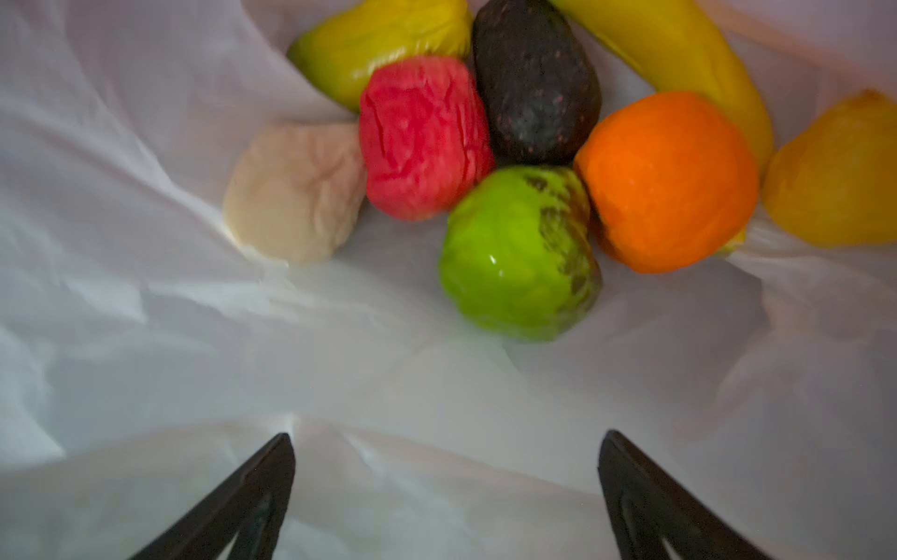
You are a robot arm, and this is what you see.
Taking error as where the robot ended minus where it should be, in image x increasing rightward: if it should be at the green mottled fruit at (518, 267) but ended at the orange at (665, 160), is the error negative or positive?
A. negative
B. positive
B.
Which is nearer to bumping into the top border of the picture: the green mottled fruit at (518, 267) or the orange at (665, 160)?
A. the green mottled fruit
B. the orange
B.
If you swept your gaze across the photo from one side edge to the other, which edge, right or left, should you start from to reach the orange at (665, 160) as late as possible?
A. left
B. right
A.
